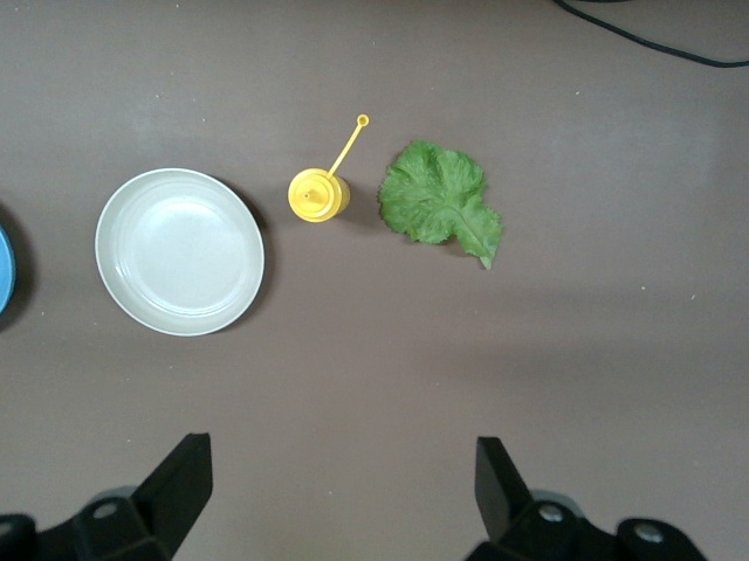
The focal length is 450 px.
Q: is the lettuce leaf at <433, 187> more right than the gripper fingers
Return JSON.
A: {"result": true}
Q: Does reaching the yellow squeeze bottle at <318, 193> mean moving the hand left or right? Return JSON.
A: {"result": "left"}
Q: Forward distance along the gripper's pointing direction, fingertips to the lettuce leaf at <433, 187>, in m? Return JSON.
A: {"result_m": 0.378}
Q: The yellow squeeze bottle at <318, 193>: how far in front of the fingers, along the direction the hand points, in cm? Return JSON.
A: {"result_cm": 24.1}
